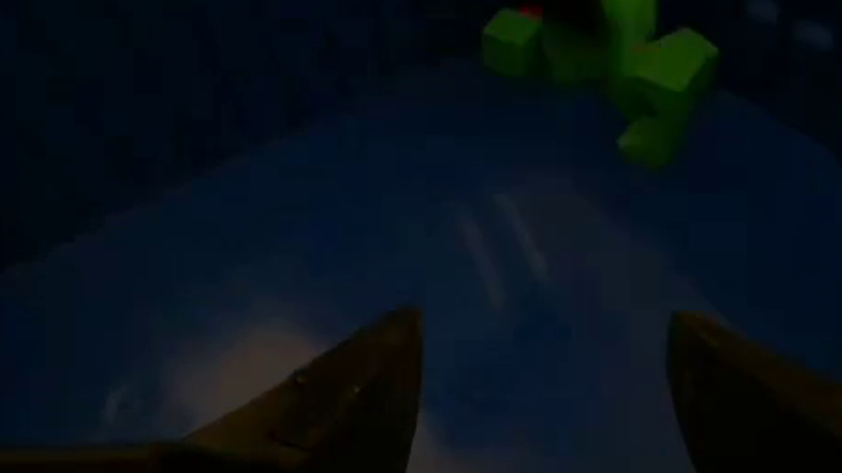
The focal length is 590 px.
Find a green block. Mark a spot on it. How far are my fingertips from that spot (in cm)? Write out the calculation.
Where the fingertips would meet: at (543, 334), depth ≈ 10.9 cm
Green block: at (510, 44), depth ≈ 37.6 cm
Ahead = object depth − fingertip depth = 37.6 − 10.9 = 26.7 cm
Right of the fingertips ≈ 0.5 cm
Down from the fingertips ≈ -13.9 cm
Straight-line distance = √(ahead² + right² + down²) = √(26.7² + 0.5² + (-13.9)²) = 30.1 cm
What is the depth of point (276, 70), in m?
0.334
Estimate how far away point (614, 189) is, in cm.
33.3
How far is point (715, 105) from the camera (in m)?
0.369
